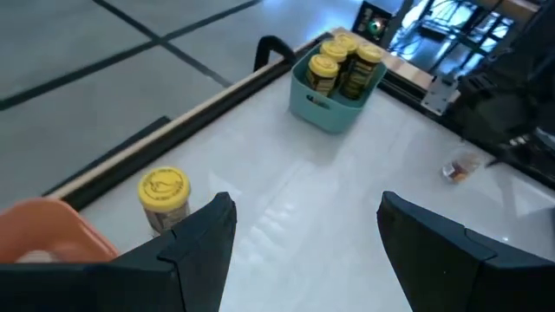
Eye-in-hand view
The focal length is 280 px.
[request] Find the true width of the yellow lid at (165,187).
[reply] Approximately 0.049 meters
[request] What distance is there between the yellow lid at (165,187) and the orange bin at (43,225)?
[reply] Approximately 0.139 meters
[request] Camera-to-yellow lid at (165,187) range?
[reply] Approximately 0.282 meters
[request] The small jar at (367,60) less wide than 0.03 meters? True or false?
[reply] False
[request] Which has the lower depth value, the small jar at (367,60) or the orange bin at (43,225)?
[reply] The orange bin
